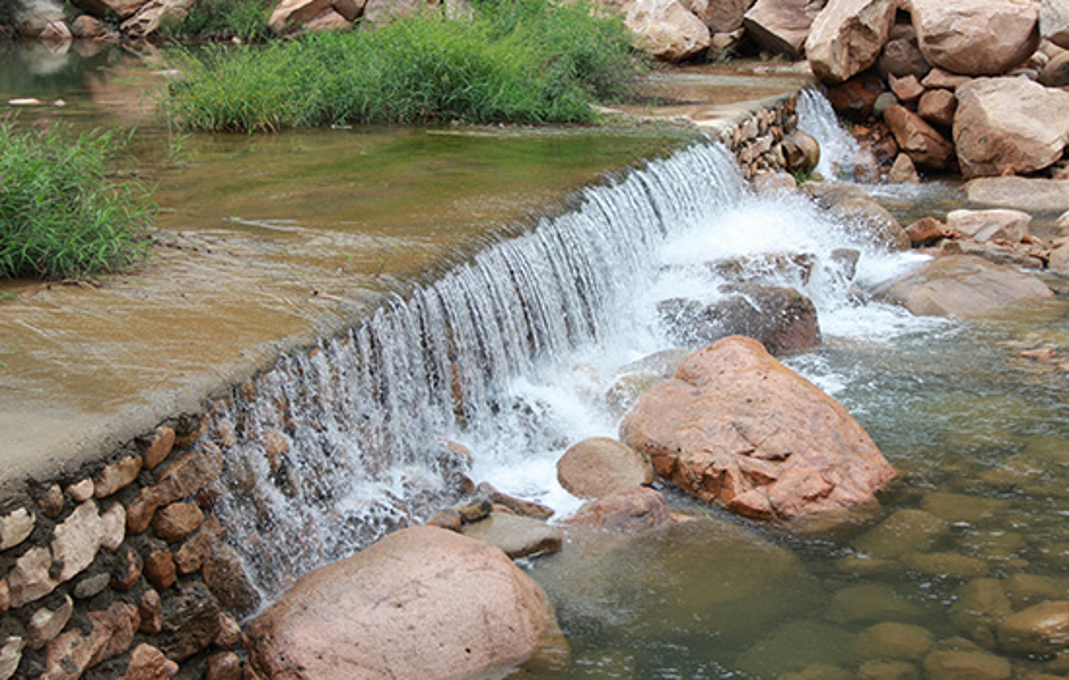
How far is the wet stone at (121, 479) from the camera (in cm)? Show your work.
Edges: (94, 486), (142, 464)
Actual span ≈ 15.4 cm
Apparent span = √((142 − 94)² + (486 − 464)²) = 53 px
Focal length ≈ 1050 px
Depth = focal length × actual span ÷ apparent span = 1050 × 15.4 ÷ 53 = 305.1 cm
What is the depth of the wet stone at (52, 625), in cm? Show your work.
Edges: (26, 640), (73, 602)
Actual span ≈ 15.7 cm
Apparent span = √((73 − 26)² + (640 − 602)²) = 60 px
Depth = focal length × actual span ÷ apparent span = 1050 × 15.7 ÷ 60 = 274.8 cm
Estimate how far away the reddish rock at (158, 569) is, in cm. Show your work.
Edges: (160, 548), (160, 590)
Actual span ≈ 12.8 cm
Apparent span = 590 − 548 = 42 px
Depth = focal length × actual span ÷ apparent span = 1050 × 12.8 ÷ 42 = 320.0 cm
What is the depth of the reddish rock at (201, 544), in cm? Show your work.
Edges: (218, 522), (178, 572)
Actual span ≈ 20.6 cm
Apparent span = √((218 − 178)² + (572 − 522)²) = 64 px
Depth = focal length × actual span ÷ apparent span = 1050 × 20.6 ÷ 64 = 338.0 cm
